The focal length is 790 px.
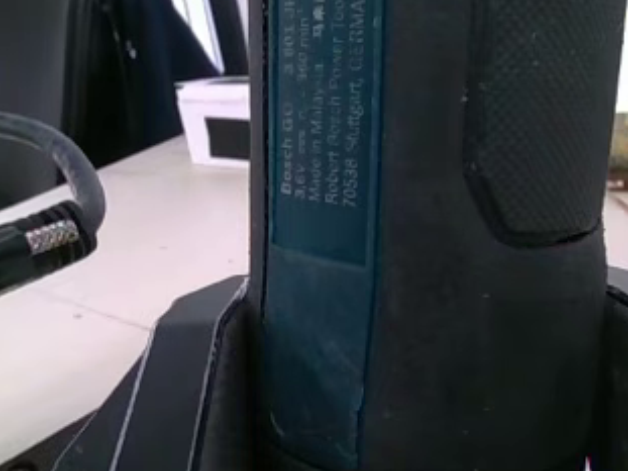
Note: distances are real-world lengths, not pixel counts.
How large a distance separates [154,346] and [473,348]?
0.030m

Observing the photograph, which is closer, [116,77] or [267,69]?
[267,69]

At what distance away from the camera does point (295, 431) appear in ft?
0.251

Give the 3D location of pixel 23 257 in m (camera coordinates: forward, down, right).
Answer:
(0.106, 0.003, -0.039)

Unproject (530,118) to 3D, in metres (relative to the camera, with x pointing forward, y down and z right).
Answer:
(0.066, -0.010, 0.018)

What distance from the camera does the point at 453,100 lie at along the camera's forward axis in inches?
2.57

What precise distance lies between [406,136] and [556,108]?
0.042ft

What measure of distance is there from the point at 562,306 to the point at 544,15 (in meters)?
0.025

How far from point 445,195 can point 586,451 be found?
33mm

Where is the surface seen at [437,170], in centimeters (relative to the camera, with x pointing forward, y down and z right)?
(6.6, -0.5, 1.0)

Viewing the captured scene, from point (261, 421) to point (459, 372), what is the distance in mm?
23

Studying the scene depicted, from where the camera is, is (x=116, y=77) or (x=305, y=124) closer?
(x=305, y=124)

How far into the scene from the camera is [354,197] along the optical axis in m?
0.069

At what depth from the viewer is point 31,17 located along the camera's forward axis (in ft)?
2.876

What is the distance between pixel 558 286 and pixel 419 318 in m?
0.013

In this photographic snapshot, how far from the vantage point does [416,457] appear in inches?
2.81

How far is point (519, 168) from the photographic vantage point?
6.7cm

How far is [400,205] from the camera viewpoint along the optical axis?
68 mm

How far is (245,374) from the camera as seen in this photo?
8.3 cm

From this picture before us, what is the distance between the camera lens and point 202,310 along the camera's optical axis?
0.084m

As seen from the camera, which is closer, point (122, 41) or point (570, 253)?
point (570, 253)
